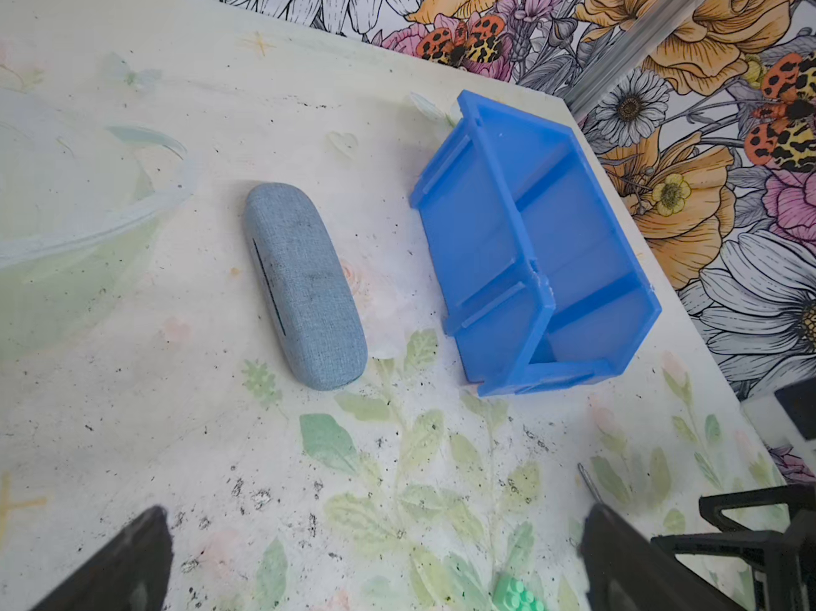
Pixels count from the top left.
Judging by the wrist camera, the tool tip reaches alignment with the small green studded strip @ 517,602 by moving down.
The left/right displacement of the small green studded strip @ 517,602 relative to the tool tip is 0.095 meters right.
Distance from the fingertips to the blue bin @ 533,314: 0.239 meters.
The gap between the jaw tips and the grey-blue oblong case @ 304,285 is about 0.221 meters.
The forward distance from the fingertips along the approach axis to the small green studded strip @ 517,602 is 0.108 meters.
